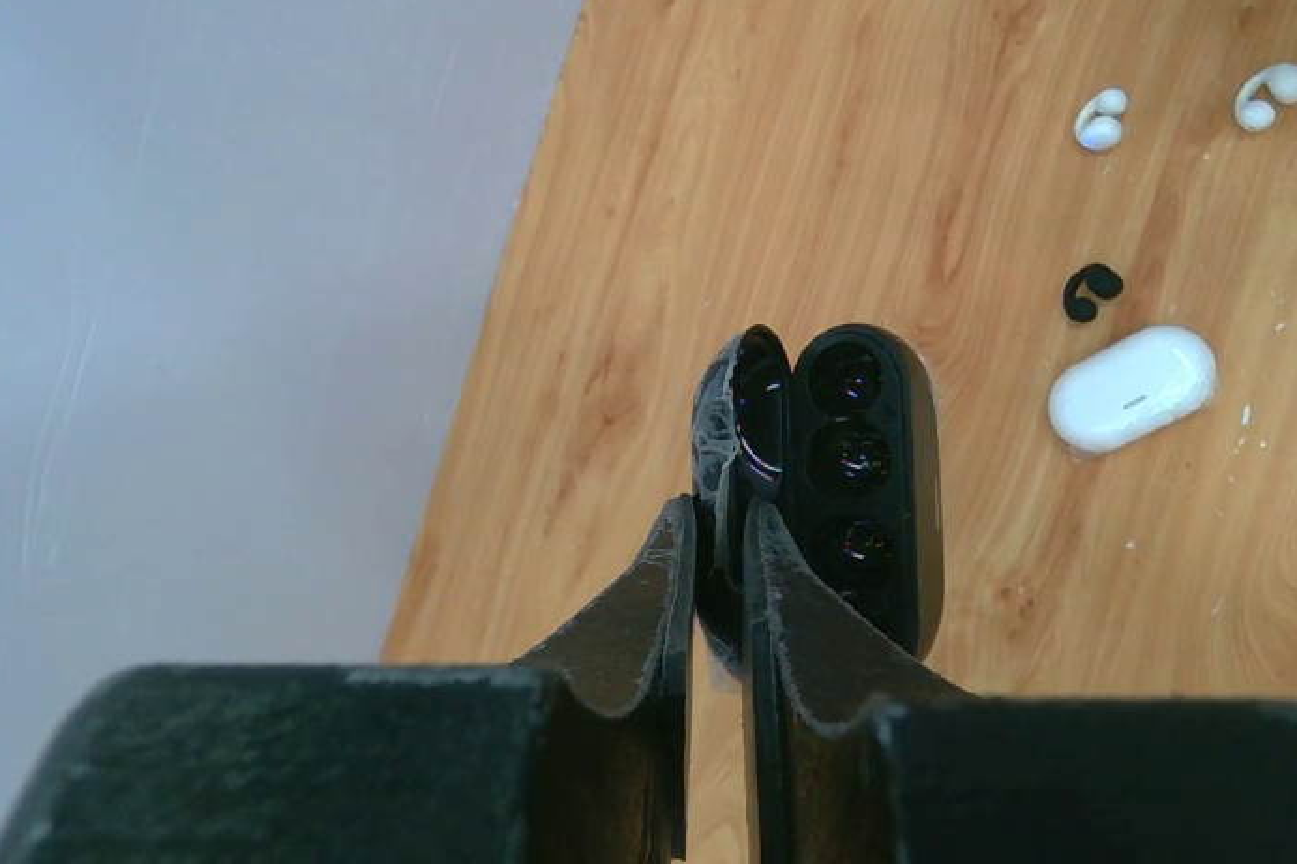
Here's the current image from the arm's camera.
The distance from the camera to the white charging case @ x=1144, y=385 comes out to 33 cm.
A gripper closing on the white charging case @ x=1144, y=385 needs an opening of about 4 cm.
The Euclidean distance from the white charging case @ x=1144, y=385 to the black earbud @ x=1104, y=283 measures 5 cm.
